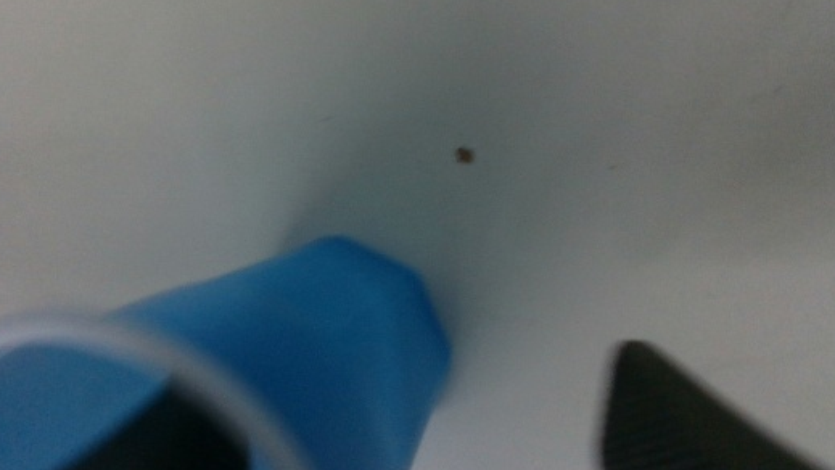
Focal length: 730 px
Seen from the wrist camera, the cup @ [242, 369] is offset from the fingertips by 0.03 meters left.
